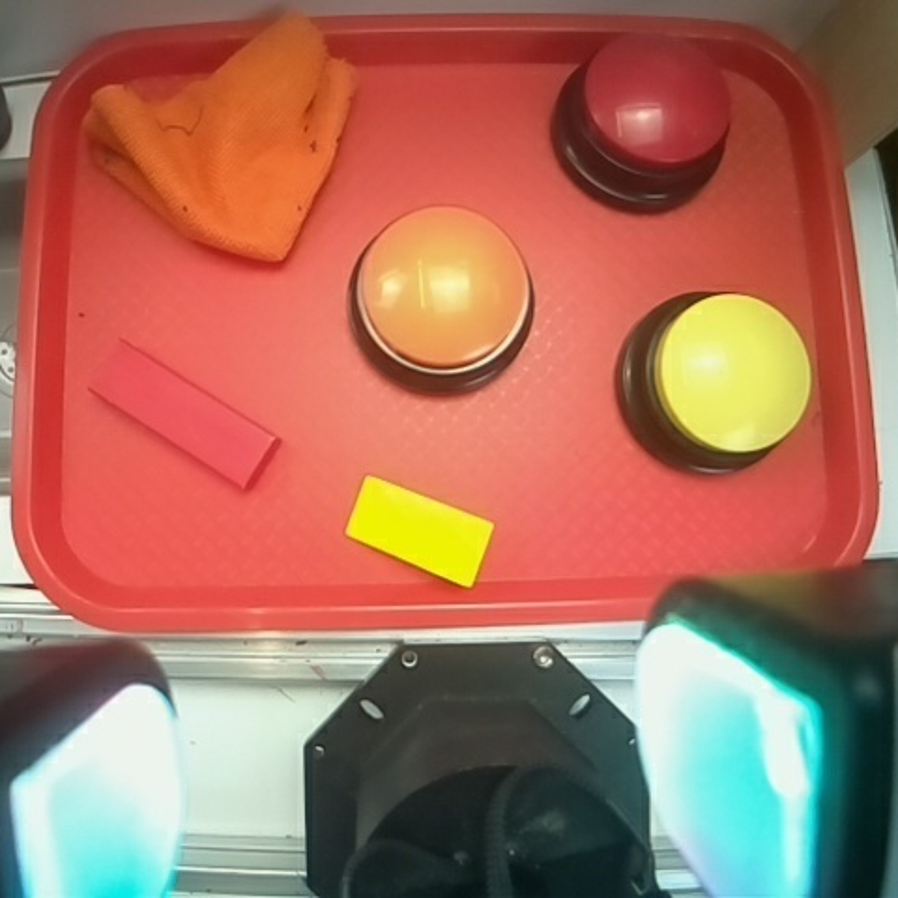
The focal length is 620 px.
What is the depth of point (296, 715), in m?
0.31
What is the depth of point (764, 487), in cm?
32.4
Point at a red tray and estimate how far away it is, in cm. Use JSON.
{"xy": [794, 532], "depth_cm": 32.2}
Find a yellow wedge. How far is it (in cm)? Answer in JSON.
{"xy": [420, 528], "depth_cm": 31.1}
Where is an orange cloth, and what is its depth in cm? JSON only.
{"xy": [231, 133], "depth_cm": 31.6}
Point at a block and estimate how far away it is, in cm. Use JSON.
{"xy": [184, 412], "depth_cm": 31.6}
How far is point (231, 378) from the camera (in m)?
0.33
